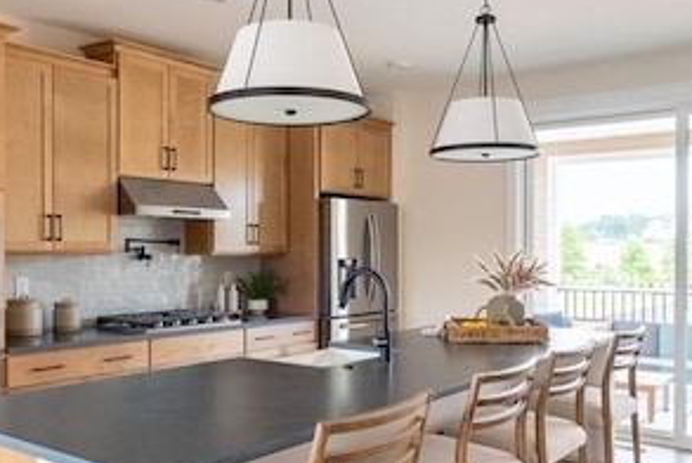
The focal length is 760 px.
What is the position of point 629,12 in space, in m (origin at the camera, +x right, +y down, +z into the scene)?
(1.58, -1.20, 4.31)

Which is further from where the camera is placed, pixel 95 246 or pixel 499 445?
pixel 95 246

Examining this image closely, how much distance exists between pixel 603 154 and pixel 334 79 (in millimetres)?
3772

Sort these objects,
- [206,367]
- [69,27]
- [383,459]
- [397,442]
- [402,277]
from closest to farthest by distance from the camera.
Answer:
1. [397,442]
2. [383,459]
3. [206,367]
4. [69,27]
5. [402,277]

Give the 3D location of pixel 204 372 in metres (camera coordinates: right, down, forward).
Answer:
(-0.51, 0.51, 2.71)

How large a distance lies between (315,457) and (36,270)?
126 inches

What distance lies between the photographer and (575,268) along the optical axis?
18.7 feet

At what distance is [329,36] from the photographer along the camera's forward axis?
2.33 meters

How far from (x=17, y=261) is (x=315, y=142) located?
7.12 ft

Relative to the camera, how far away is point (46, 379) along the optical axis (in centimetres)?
373

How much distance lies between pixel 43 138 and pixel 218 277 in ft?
5.75

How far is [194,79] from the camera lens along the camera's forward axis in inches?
192

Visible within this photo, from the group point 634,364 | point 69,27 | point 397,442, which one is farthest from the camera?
point 69,27

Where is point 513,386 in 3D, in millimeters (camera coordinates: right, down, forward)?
(566, 526, 2525)

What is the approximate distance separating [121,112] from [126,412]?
2781 millimetres

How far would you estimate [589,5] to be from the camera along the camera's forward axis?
4.18m

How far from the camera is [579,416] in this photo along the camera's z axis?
10.6ft

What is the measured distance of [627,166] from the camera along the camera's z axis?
5424 millimetres

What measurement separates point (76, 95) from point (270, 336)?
1.89m

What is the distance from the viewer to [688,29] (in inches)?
182

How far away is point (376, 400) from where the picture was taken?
2198mm

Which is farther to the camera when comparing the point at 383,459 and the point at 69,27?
the point at 69,27

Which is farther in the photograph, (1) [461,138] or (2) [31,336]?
(2) [31,336]
